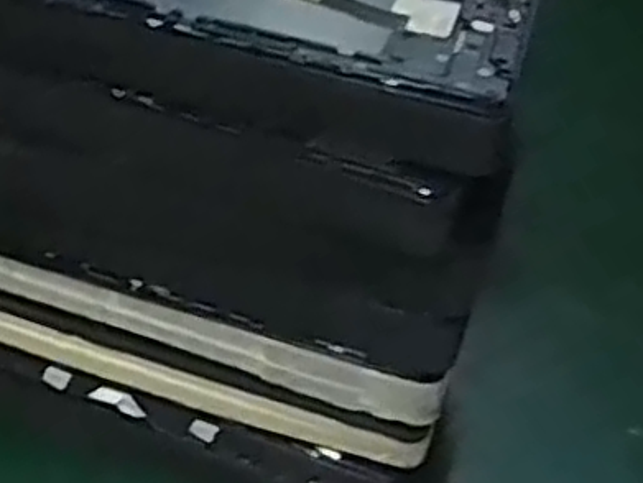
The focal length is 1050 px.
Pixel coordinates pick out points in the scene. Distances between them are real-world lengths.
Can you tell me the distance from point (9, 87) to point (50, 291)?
9.1 centimetres

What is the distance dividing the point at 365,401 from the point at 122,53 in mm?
160

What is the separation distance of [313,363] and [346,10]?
0.133m

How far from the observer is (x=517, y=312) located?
541 mm

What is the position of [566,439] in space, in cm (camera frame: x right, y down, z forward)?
(11.5, 9.3, 50.6)

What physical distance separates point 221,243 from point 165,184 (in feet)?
0.097

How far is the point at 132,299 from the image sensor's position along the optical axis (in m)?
0.414

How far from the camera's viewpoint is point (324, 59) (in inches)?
13.63

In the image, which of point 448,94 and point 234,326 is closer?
point 448,94

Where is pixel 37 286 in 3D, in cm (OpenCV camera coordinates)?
(-11.7, 1.9, 42.4)

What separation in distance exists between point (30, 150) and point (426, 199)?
152 millimetres

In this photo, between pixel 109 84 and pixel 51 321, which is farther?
pixel 51 321

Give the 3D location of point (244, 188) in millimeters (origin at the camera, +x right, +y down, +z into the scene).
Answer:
(-27, -18, 361)

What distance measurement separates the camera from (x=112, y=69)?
362 mm

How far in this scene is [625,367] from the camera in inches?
21.07

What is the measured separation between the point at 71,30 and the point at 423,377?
179mm

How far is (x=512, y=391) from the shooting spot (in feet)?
1.692

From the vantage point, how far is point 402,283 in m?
0.369

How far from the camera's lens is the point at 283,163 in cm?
35.4

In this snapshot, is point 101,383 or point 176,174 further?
point 101,383

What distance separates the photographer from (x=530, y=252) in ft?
1.862
